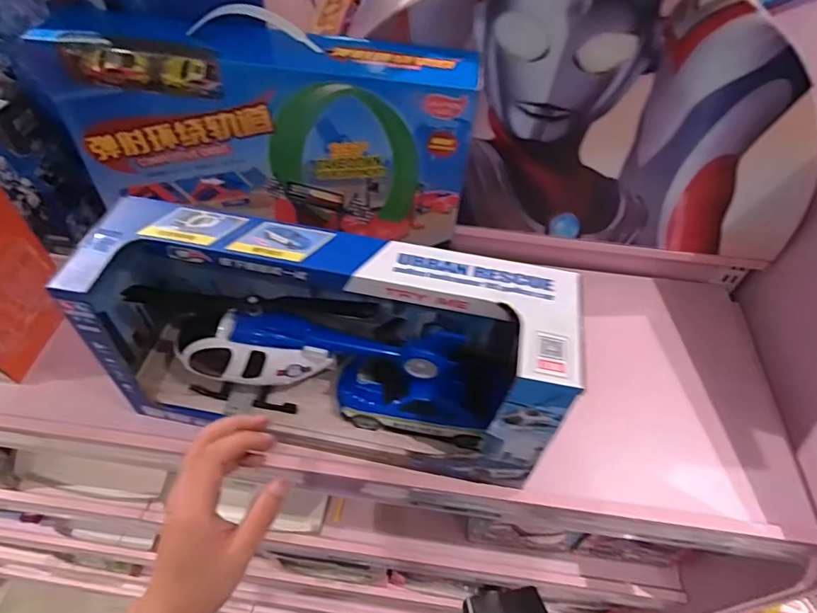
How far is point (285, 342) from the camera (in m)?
0.397
